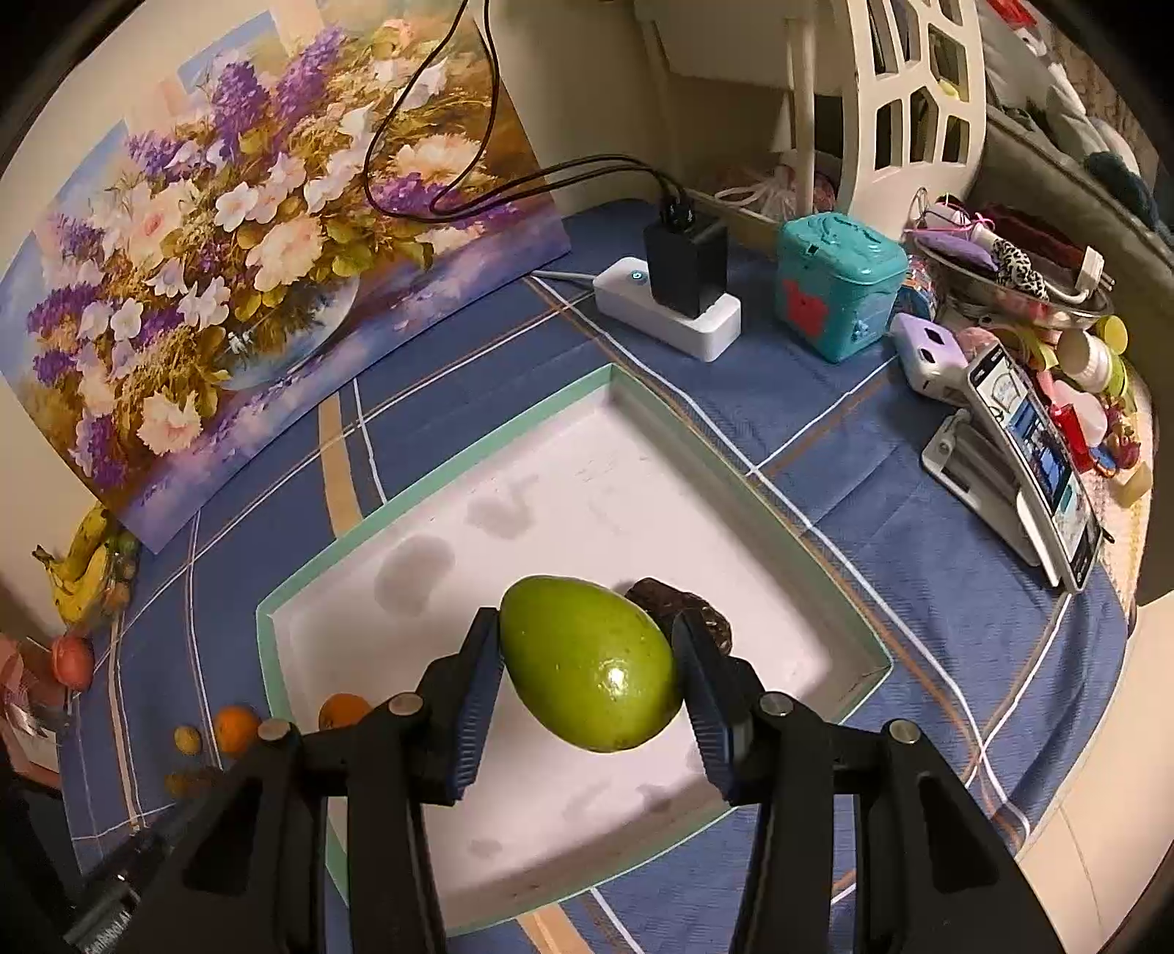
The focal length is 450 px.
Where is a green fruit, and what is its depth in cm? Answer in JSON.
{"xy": [588, 660], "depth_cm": 9.5}
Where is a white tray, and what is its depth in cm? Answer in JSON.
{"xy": [596, 485], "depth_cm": 26.2}
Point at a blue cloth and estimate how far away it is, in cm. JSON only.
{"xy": [829, 442], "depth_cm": 24.8}
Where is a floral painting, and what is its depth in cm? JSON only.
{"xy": [246, 323], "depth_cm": 29.4}
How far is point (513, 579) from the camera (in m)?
0.245
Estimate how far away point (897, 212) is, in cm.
28.4
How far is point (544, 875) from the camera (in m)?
0.164
